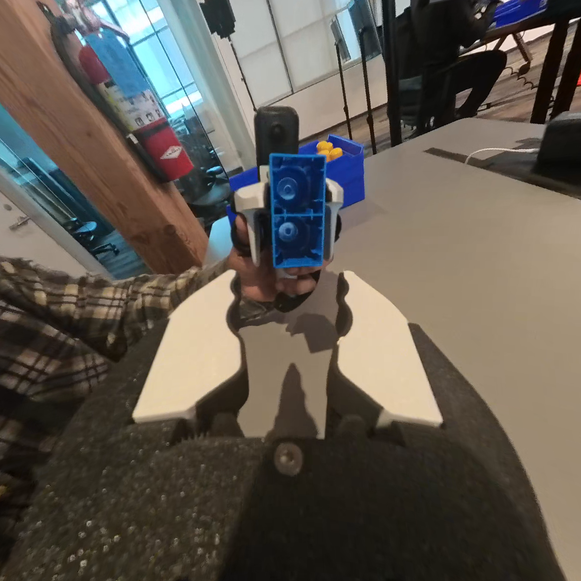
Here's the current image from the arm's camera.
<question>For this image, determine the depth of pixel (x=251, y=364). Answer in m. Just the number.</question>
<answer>0.303</answer>
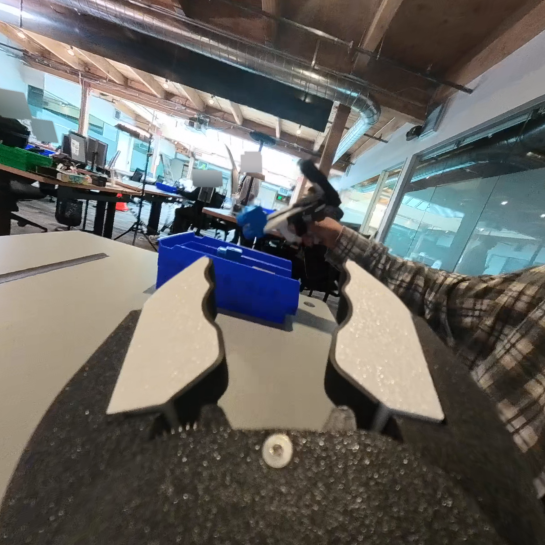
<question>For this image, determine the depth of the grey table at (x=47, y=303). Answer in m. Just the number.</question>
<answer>0.358</answer>
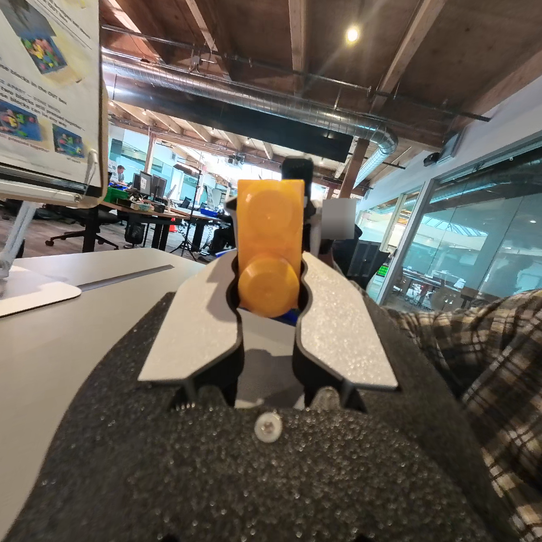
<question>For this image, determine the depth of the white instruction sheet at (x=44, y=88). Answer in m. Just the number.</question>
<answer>0.301</answer>
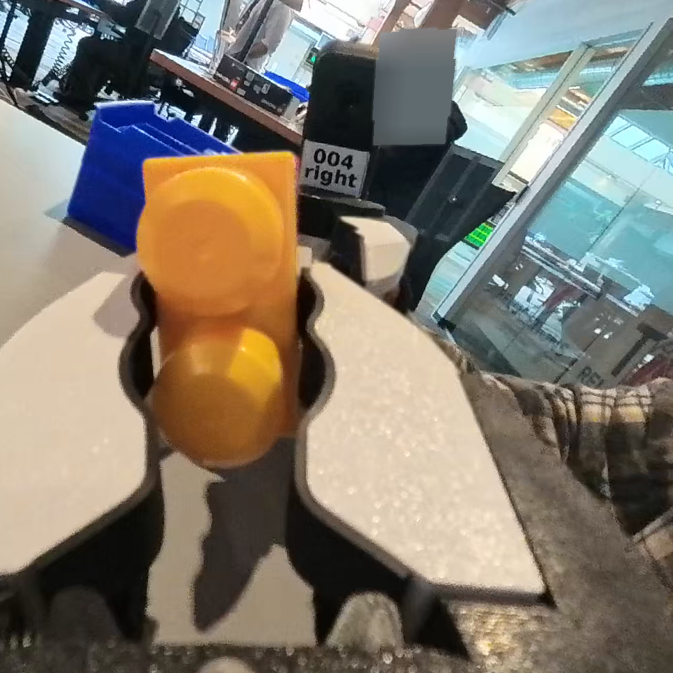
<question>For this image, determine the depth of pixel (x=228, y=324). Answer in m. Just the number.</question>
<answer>0.107</answer>
